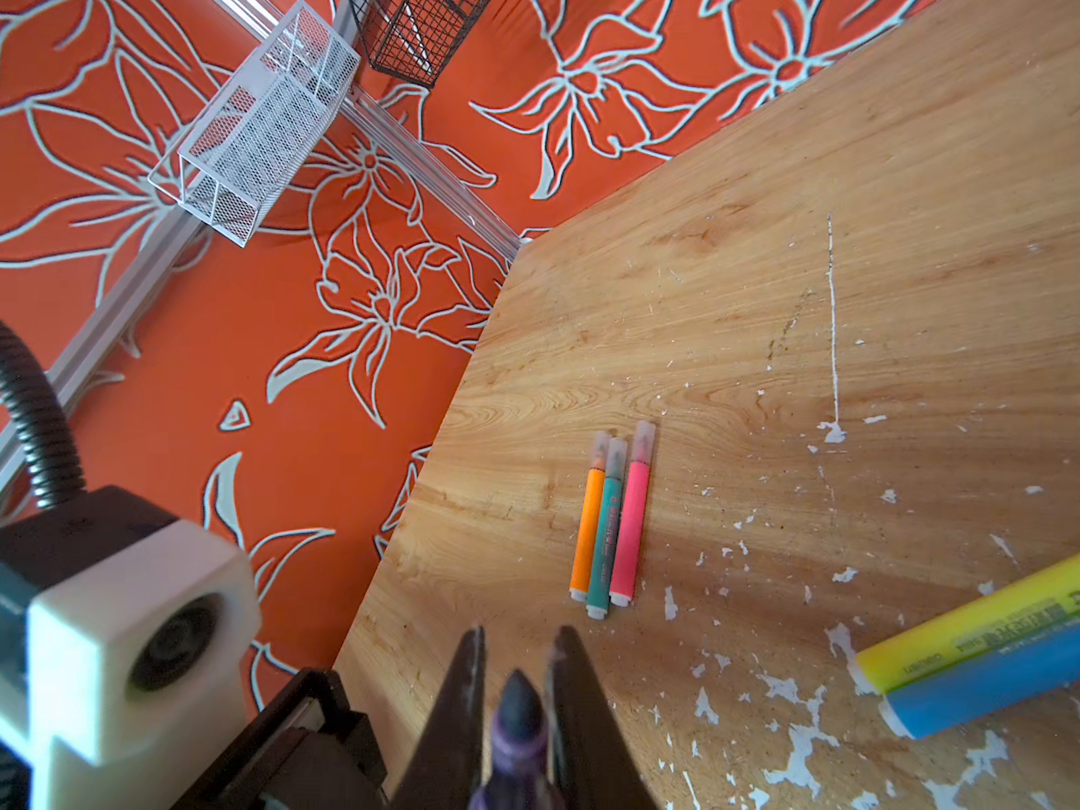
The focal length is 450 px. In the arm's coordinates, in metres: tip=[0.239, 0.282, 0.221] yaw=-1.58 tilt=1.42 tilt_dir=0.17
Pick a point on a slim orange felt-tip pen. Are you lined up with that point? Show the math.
Slim orange felt-tip pen: pixel (582, 563)
Spot straight below the gripper: (903, 796)
Offset right in the picture ≈ -0.133 m
Offset up in the picture ≈ 0.146 m
Picture right, in the arm's axes = (cos(yaw), sin(yaw)) = (cos(-1.58), sin(-1.58)) = (-0.009, -1.000)
Picture up, in the arm's axes = (-sin(yaw), cos(yaw)) = (1.000, -0.009)
Move = offset right · picture right + offset up · picture up = -0.133 · (-0.009, -1.000) + 0.146 · (1.000, -0.009) = (0.147, 0.132) m
New position = tip + move = (0.239, 0.282) + (0.147, 0.132) = (0.386, 0.414) m
Distance to move = √(0.147² + 0.132²) = 0.198 m
Lined up (within 0.02 m)? 0.198 ≥ 0.02, so no
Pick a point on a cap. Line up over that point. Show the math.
Cap: pixel (645, 434)
Spot straight below the gripper: (903, 796)
Offset right in the picture ≈ -0.056 m
Offset up in the picture ≈ 0.222 m
Picture right, in the arm's axes = (cos(yaw), sin(yaw)) = (cos(-1.58), sin(-1.58)) = (-0.009, -1.000)
Picture up, in the arm's axes = (-sin(yaw), cos(yaw)) = (1.000, -0.009)
Move = offset right · picture right + offset up · picture up = -0.056 · (-0.009, -1.000) + 0.222 · (1.000, -0.009) = (0.223, 0.054) m
New position = tip + move = (0.239, 0.282) + (0.223, 0.054) = (0.462, 0.336) m
Distance to move = √(0.223² + 0.054²) = 0.229 m
Lined up before moving (within 0.02 m)? 0.229 ≥ 0.02, so no
